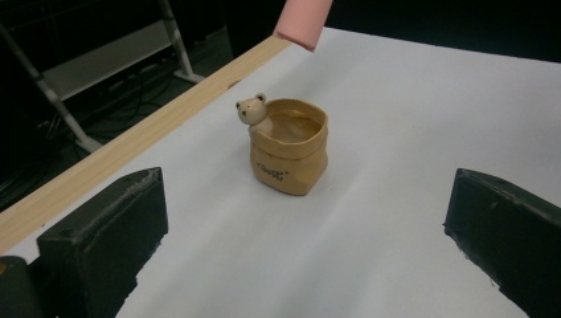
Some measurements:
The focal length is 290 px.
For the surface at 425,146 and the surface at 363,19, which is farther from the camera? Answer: the surface at 363,19
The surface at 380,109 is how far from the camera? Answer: 410 millimeters from the camera.
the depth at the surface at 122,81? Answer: Depth: 1982 millimeters.
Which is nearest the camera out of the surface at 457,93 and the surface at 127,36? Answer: Closer: the surface at 457,93
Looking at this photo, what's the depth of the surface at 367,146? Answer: Around 359 millimeters.
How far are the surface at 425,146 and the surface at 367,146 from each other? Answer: About 69 millimeters, straight-line.
